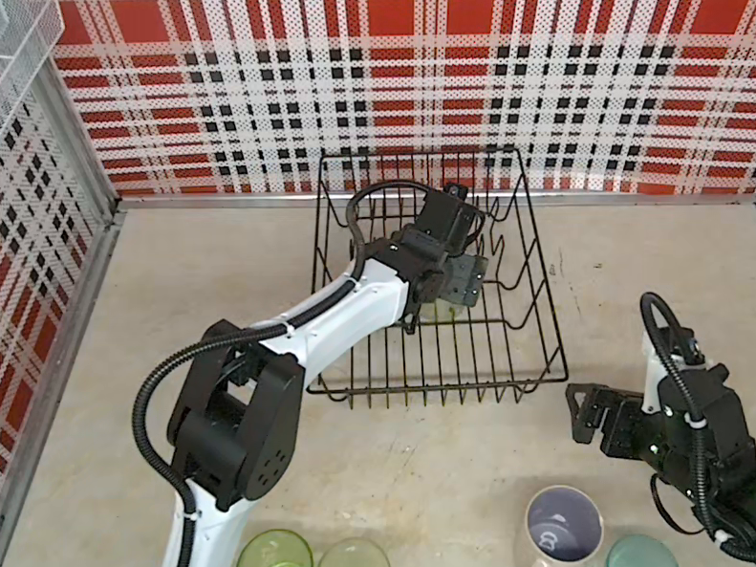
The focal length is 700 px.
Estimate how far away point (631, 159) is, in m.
1.24
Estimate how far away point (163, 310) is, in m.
1.08
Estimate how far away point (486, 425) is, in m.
0.95
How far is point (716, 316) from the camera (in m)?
1.08
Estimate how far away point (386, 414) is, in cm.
96.0
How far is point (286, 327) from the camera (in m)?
0.58
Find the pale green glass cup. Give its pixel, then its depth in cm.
(354, 564), 73.9 cm
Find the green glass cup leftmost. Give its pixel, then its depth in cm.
(275, 563), 83.2 cm
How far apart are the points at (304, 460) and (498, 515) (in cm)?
26.2
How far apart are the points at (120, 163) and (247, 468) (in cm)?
83.5
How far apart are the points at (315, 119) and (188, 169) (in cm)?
25.9
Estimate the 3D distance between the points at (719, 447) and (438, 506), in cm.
40.1
